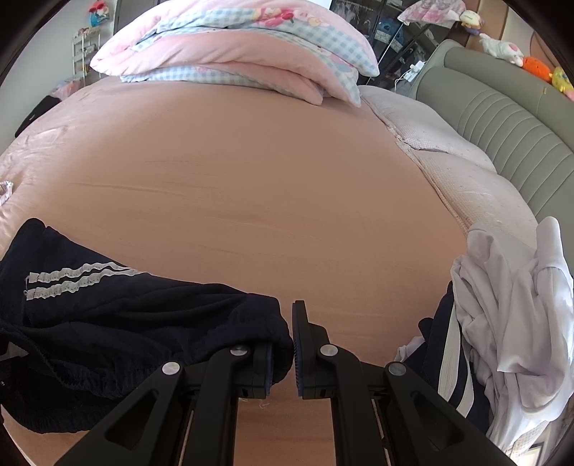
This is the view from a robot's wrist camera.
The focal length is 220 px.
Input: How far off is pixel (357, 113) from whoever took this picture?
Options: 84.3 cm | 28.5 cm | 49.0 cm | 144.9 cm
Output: 49.0 cm
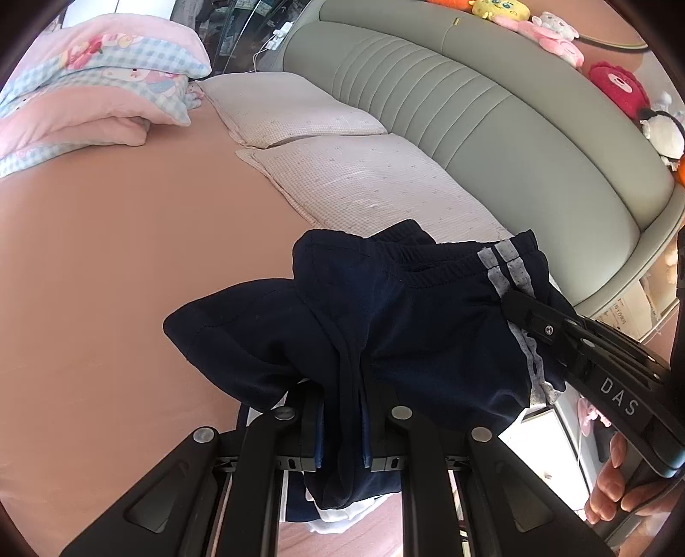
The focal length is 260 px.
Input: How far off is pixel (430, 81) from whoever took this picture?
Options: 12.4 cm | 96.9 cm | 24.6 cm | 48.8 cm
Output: 48.8 cm
